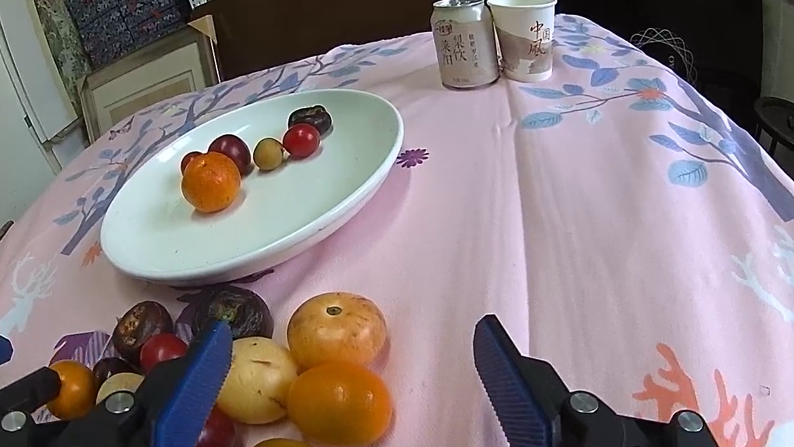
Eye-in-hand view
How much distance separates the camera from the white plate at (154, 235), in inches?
11.6 in
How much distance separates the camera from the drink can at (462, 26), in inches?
13.7 in
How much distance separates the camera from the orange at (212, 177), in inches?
11.1 in
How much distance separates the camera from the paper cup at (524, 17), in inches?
12.6 in
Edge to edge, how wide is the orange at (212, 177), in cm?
4.6 cm
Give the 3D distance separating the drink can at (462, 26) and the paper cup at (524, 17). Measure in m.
0.061 m
